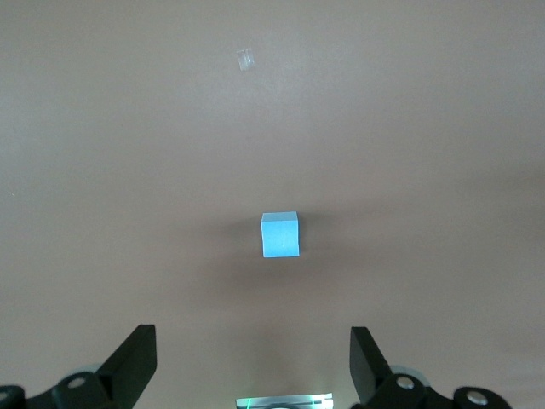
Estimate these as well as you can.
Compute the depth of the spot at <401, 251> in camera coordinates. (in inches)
Maybe 23.4 inches.
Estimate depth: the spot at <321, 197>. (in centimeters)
Around 57.4 centimeters.
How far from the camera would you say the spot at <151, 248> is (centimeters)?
Close to 60.3 centimeters.
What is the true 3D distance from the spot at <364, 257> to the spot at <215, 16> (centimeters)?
Roughly 47.4 centimeters in a straight line.
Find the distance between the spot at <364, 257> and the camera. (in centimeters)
Approximately 59.8 centimeters.
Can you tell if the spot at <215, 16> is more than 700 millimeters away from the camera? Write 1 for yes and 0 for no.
0
